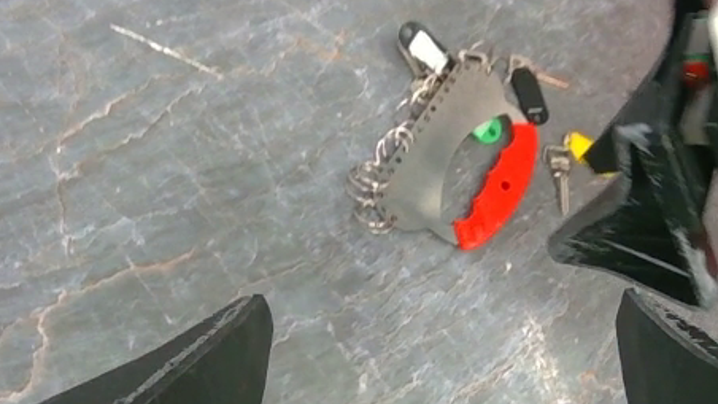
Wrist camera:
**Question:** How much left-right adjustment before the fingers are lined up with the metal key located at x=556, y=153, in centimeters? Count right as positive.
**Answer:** 8.0

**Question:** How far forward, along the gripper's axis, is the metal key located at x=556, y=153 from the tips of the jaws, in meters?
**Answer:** 0.287

